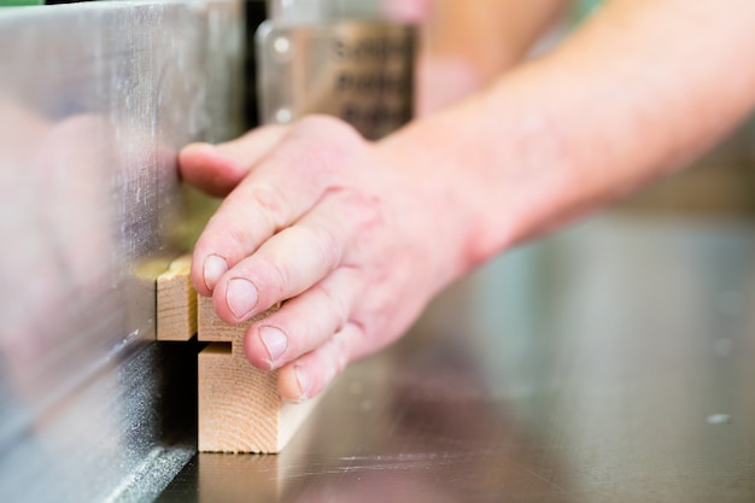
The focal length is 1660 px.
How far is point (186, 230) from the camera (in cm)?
71.1
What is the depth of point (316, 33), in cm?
94.5
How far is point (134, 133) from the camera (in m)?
0.642
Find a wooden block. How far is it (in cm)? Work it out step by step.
Location: (239, 393)
Opposite edges: (199, 298), (265, 452)
Apparent size = √((265 − 199)² + (452 − 298)²) = 168 px
True size ≈ 6.8 cm
Distance from the camera = focal length × true size / apparent size = 1660 × 6.8 / 168 = 67.2 cm
